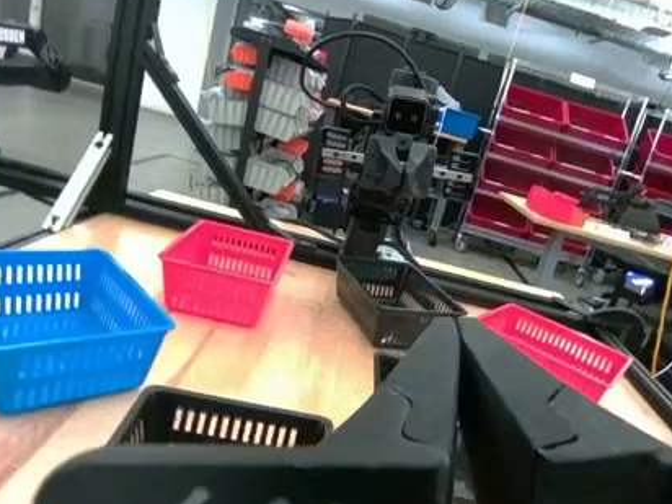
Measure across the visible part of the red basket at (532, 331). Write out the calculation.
True span ≈ 14.4 cm
Edge pixels: (500, 307), (613, 380)
Span in pixels = sqrt((613 - 500)^2 + (380 - 307)^2) = 135 px
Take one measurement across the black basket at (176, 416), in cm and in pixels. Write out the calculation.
True span ≈ 11.0 cm
Edge pixels: (128, 415), (327, 419)
Span in pixels = sqrt((327 - 128)^2 + (419 - 415)^2) = 199 px
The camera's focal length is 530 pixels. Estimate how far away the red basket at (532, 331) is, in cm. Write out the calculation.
Depth = focal length * true span / span in pixels = 530 * 14.4 / 135 = 56.5 cm
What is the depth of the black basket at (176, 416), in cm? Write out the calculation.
Depth = focal length * true span / span in pixels = 530 * 11.0 / 199 = 29.3 cm
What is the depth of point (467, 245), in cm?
452.7
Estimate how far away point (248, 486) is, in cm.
3.5
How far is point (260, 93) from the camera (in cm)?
248.1
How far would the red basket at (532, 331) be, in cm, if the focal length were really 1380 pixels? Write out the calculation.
Depth = focal length * true span / span in pixels = 1380 * 14.4 / 135 = 147.2 cm
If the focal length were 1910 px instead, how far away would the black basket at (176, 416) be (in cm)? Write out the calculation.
Depth = focal length * true span / span in pixels = 1910 * 11.0 / 199 = 105.6 cm
